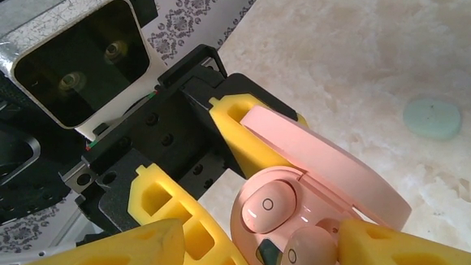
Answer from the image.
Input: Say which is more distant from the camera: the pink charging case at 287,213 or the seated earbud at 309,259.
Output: Looks like the pink charging case.
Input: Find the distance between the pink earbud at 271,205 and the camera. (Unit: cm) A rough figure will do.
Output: Roughly 11cm from the viewpoint.
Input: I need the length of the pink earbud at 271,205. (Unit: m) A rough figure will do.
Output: 0.02m, roughly.
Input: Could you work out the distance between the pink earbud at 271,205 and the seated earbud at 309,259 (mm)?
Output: Approximately 26mm.
